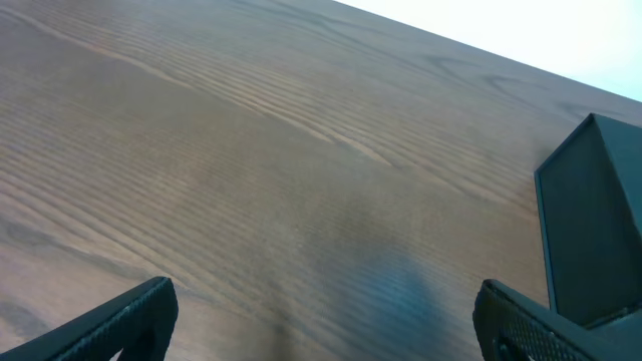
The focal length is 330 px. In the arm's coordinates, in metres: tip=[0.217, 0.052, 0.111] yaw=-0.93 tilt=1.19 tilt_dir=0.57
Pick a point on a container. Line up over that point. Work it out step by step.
Container: pixel (597, 231)
Going straight down, the gripper lands: below the image
Error right in the image ≈ 0.215 m
Error up in the image ≈ 0.091 m
Image right, in the arm's axes = (cos(yaw), sin(yaw)) = (cos(-0.93), sin(-0.93)) = (0.598, -0.802)
Image up, in the arm's axes = (-sin(yaw), cos(yaw)) = (0.802, 0.598)
Move = error right × image right + error up × image up = 0.215 × (0.598, -0.802) + 0.091 × (0.802, 0.598) = (0.202, -0.118) m
New position = tip + move = (0.217, 0.052) + (0.202, -0.118) = (0.419, -0.066) m
Distance to move = √(0.202² + (-0.118)²) = 0.234 m
Lined up to begin with (within 0.02 m)? 0.234 ≥ 0.02, so no
